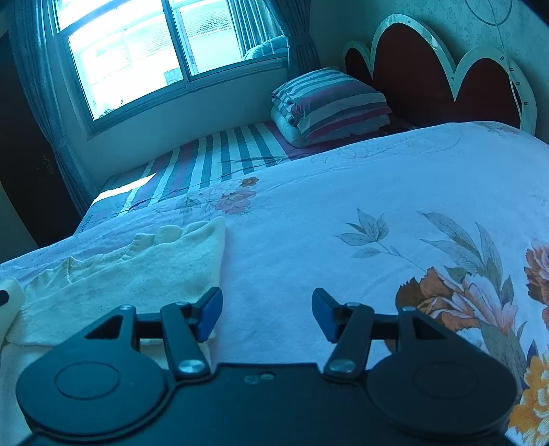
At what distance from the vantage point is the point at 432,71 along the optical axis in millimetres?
802

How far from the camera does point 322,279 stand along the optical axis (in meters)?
0.219

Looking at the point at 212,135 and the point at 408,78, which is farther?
the point at 212,135

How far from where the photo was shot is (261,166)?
112.5 centimetres

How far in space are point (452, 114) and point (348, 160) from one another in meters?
0.909

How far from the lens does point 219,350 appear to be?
0.187 m

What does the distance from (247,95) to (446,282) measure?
1.796m

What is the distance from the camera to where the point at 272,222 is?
0.299 meters

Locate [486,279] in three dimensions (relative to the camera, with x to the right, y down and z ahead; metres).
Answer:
(0.189, 0.039, 0.160)

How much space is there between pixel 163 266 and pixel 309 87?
4.060 feet

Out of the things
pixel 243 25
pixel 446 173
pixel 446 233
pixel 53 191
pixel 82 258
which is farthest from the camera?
pixel 243 25

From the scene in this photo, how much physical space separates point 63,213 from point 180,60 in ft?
5.129

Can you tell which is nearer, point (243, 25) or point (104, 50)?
point (104, 50)

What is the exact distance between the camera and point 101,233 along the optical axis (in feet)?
1.262

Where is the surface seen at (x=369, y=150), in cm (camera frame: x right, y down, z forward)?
(16.5, -13.8, 38.2)

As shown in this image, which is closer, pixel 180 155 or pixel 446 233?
pixel 446 233

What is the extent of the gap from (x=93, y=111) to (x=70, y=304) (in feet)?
6.336

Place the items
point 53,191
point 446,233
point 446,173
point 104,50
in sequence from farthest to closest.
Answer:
point 53,191, point 104,50, point 446,173, point 446,233

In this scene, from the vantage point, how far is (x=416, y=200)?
10.35 inches

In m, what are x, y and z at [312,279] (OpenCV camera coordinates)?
(0.038, 0.040, 0.222)

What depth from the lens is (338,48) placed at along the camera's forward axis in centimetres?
144.6

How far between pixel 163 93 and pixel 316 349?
1.905 metres

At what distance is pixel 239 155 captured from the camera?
1.297m
